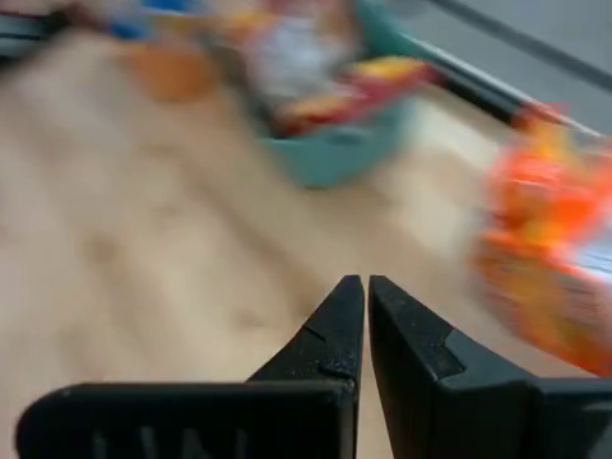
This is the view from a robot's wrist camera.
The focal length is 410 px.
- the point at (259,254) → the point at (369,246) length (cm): 9
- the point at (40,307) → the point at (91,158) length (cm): 16
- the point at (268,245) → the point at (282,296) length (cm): 5
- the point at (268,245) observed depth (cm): 35
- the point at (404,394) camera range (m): 0.07
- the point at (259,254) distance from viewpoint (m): 0.34
